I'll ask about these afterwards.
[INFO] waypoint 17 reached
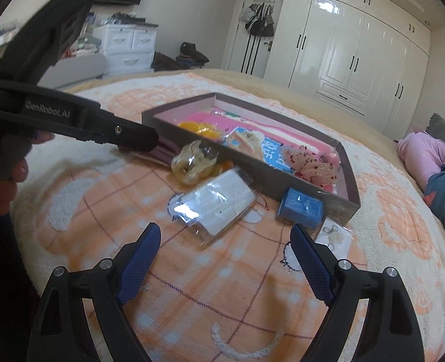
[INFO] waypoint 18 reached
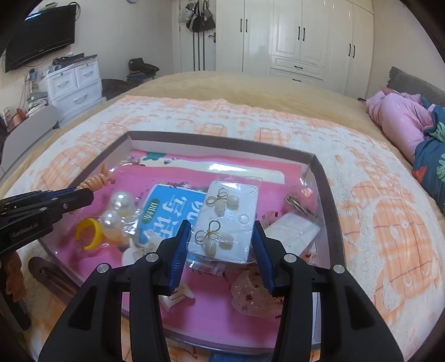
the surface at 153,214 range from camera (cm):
17.5
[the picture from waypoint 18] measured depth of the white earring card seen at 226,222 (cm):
11.4
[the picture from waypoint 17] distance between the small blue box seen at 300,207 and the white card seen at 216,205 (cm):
8.1
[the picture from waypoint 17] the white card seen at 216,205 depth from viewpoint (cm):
15.5
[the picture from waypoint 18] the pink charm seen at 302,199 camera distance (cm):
16.1
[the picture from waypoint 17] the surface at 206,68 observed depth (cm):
269.0
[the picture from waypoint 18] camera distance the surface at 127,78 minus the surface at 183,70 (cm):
-99.0
